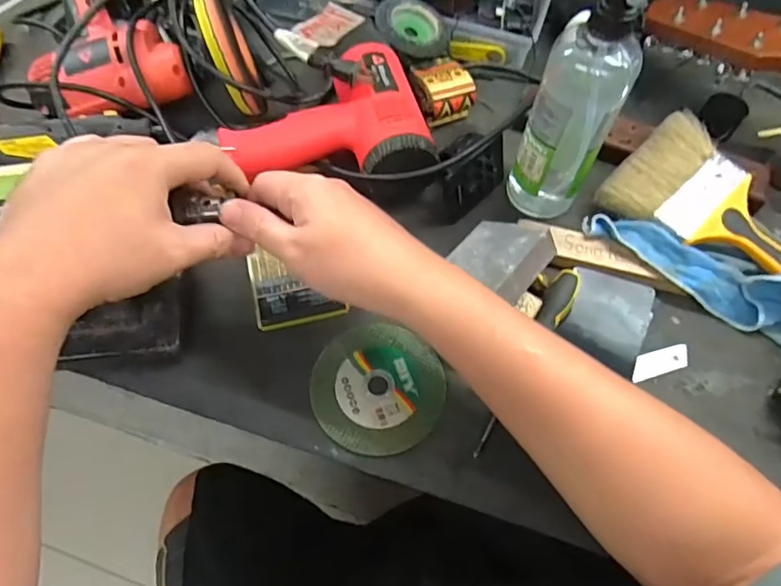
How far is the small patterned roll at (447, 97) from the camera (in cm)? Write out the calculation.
Edges: (436, 60), (459, 120)
True size ≈ 6.7 cm
Apparent size = √((459 − 436)² + (120 − 60)²) = 64 px
Focal length ≈ 510 px
Distance = focal length × true size ÷ apparent size = 510 × 6.7 ÷ 64 = 53.4 cm
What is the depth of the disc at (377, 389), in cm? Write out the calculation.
Edges: (308, 389), (447, 389)
True size ≈ 10.8 cm
Apparent size = 447 − 308 = 139 px
Distance = focal length × true size ÷ apparent size = 510 × 10.8 ÷ 139 = 39.6 cm
